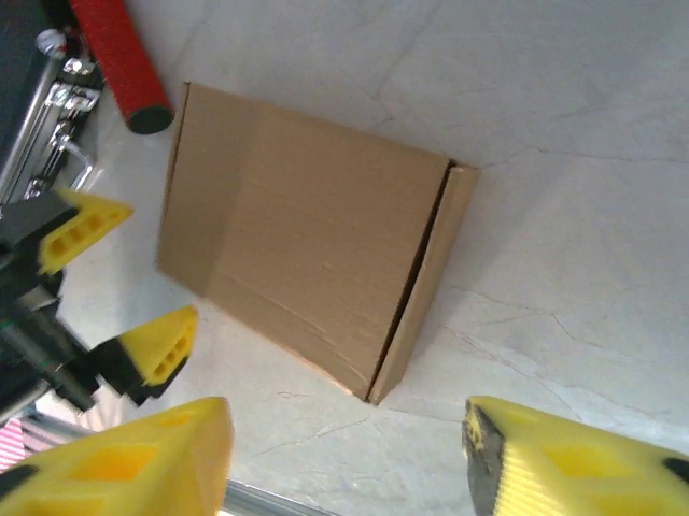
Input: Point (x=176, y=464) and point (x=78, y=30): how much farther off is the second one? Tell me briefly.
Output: With point (x=176, y=464) set to zero depth, point (x=78, y=30) sits at 298 millimetres.
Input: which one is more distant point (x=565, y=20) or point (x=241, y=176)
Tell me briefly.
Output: Given point (x=565, y=20) and point (x=241, y=176), the farther one from the lens is point (x=241, y=176).
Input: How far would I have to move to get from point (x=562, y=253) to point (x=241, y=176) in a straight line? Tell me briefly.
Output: Taking depth into account, point (x=562, y=253) and point (x=241, y=176) are 184 millimetres apart.
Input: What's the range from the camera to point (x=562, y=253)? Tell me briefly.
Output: The camera is separated from point (x=562, y=253) by 213 millimetres.
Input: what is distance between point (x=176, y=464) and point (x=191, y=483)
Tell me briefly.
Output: As the crow flies, point (x=176, y=464) to point (x=191, y=483) is 9 millimetres.
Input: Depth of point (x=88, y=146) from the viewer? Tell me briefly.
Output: The distance from the camera to point (x=88, y=146) is 448 millimetres.
